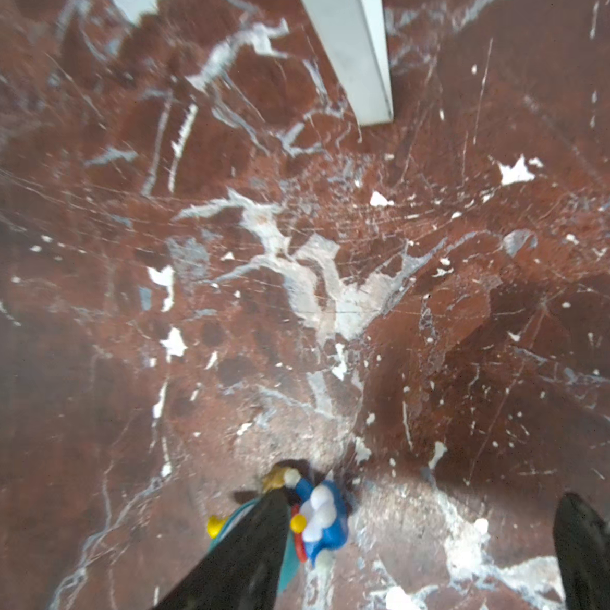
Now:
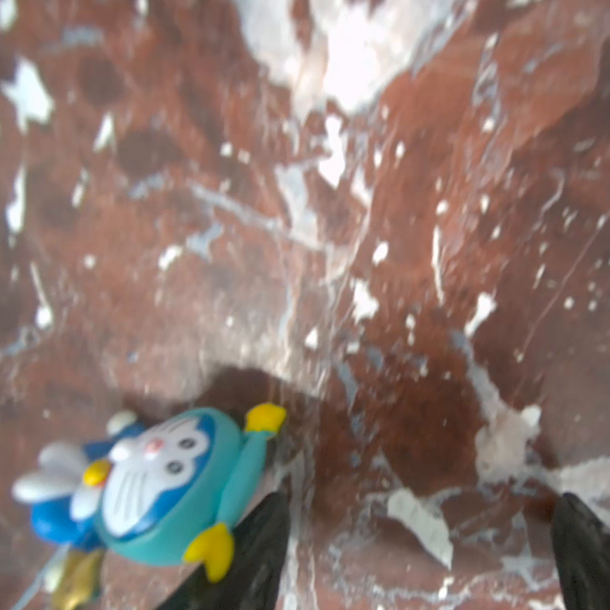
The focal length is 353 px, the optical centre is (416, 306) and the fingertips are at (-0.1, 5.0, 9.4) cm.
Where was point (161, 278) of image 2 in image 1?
[238, 442]
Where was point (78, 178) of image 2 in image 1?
[195, 386]
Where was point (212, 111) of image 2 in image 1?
[272, 345]
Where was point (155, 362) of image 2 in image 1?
[231, 497]
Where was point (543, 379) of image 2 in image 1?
[486, 498]
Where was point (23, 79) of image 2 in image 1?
[172, 336]
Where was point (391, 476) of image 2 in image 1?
[387, 577]
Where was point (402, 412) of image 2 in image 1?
[391, 527]
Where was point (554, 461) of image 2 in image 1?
[504, 561]
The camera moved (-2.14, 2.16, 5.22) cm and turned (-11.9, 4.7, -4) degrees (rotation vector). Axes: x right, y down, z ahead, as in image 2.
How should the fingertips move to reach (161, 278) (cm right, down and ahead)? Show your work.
Same point in image 1: (238, 442)
Lens distortion: small, but non-square pixels can throw off triangulation
Depth by eye ≈ 8.4 cm
Right of the camera = (x − centre x) × depth ÷ focal length = (161 − 416) × 8.4 ÷ 353 = -6.1 cm
Down from the camera = (y − centre y) × depth ÷ focal length = (278 − 306) × 8.4 ÷ 353 = -0.7 cm
Offset = (right, down, depth) − fingertips = (-6.1, -0.7, 8.4) − (-0.1, 5.0, 9.4) = (-6.0, -5.7, -1.0) cm
Between the fingers? no
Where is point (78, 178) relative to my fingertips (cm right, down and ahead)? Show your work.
Same point in image 1: (195, 386)
Lens distortion: small, but non-square pixels can throw off triangulation
Depth by eye ≈ 7.9 cm
Right of the camera ≈ -7.6 cm
Down from the camera ≈ -2.7 cm
Offset = (right, down, depth) − fingertips = (-7.6, -2.7, 7.9) − (-0.1, 5.0, 9.4) = (-7.5, -7.7, -1.5) cm
Between the fingers? no
